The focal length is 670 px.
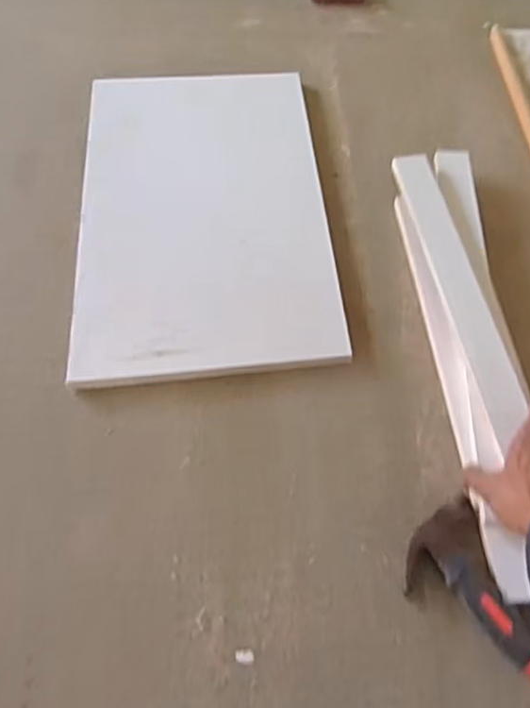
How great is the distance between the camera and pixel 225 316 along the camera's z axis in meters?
0.780

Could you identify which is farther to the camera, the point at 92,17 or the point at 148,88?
the point at 92,17

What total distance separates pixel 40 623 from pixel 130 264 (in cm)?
36.9

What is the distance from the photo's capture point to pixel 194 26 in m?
1.021

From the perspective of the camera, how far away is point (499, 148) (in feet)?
2.999

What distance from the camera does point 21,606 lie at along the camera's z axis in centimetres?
66.3

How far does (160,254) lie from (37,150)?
0.844ft

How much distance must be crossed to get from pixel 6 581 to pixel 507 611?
45.1 centimetres

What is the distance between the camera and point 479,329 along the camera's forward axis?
2.381 ft

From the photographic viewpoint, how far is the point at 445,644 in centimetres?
64.8

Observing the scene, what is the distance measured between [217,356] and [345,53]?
56.6cm

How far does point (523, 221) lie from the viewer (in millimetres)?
863

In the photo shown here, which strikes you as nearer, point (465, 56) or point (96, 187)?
point (96, 187)

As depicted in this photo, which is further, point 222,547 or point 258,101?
point 258,101

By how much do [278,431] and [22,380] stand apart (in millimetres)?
277

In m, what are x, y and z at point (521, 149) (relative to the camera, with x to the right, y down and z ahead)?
(0.370, -0.292, 0.909)

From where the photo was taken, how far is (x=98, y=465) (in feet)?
2.353

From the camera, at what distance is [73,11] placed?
3.412ft

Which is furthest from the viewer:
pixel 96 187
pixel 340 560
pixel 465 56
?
pixel 465 56

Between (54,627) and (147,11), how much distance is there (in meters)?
0.874

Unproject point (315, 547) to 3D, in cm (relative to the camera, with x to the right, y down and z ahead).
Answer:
(5.0, 17.8, 68.4)

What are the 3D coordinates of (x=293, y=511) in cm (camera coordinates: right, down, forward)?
(3.0, 14.7, 69.9)

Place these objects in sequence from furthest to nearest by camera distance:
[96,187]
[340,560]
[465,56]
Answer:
[465,56]
[96,187]
[340,560]
